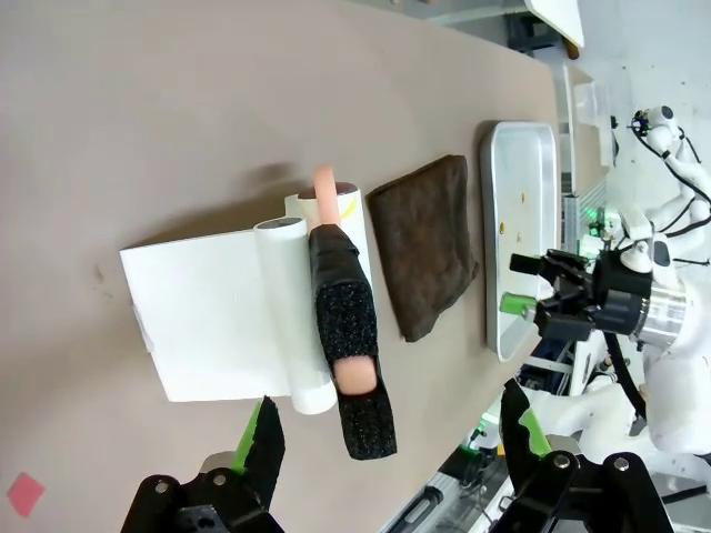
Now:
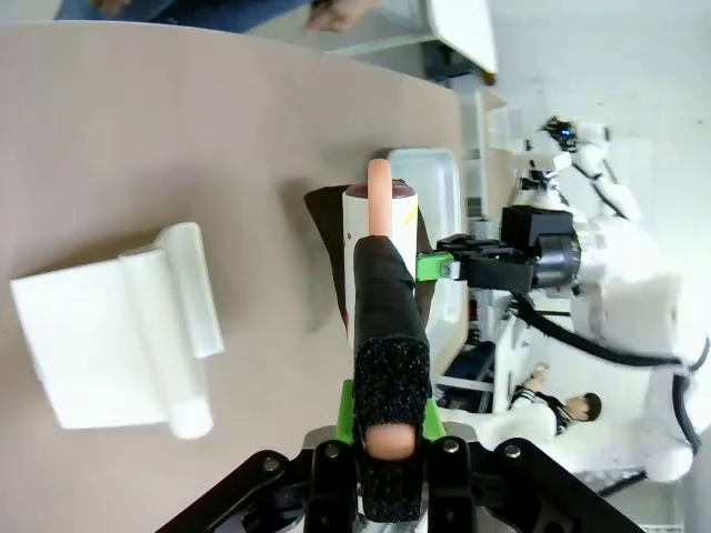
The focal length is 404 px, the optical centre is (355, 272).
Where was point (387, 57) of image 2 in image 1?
[476, 27]
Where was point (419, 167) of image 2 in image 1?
[521, 140]
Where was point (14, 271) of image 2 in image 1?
[125, 242]
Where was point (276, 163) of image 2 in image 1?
[389, 133]
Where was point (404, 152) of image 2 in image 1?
[508, 126]
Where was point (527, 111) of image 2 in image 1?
[612, 87]
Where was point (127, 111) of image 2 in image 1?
[242, 77]
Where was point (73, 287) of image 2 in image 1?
[194, 256]
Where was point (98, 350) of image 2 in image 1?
[218, 321]
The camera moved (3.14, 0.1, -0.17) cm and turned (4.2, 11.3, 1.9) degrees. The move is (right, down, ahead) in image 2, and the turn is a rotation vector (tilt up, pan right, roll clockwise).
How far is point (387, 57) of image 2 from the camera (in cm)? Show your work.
In image 1: (476, 27)
Lens distortion: too large to triangulate
Depth ≈ 241.9 cm
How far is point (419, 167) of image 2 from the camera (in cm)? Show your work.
In image 1: (521, 140)
Lens distortion: too large to triangulate
Depth ≈ 66.3 cm
